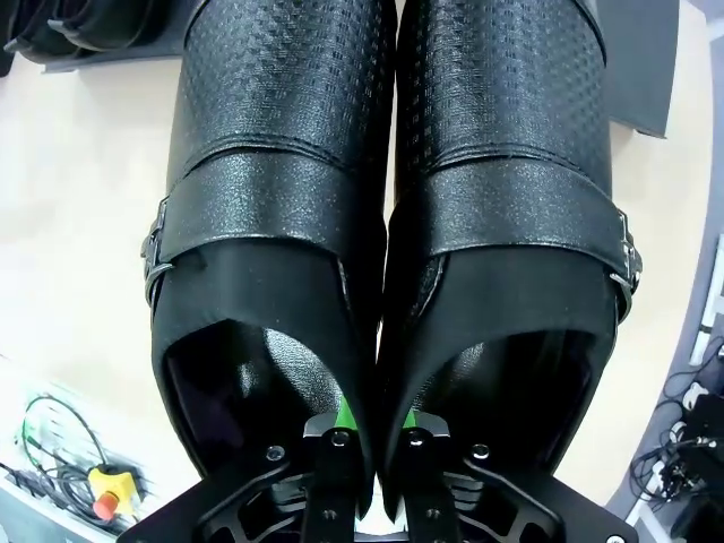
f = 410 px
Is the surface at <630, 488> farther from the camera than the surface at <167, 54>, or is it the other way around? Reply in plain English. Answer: The surface at <630, 488> is deeper.
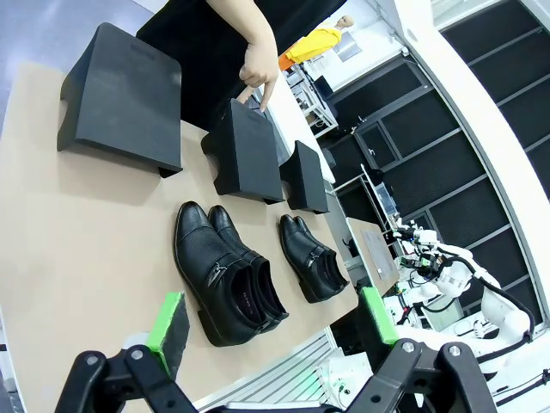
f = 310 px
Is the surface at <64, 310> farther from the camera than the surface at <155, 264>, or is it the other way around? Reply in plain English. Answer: The surface at <155, 264> is deeper.
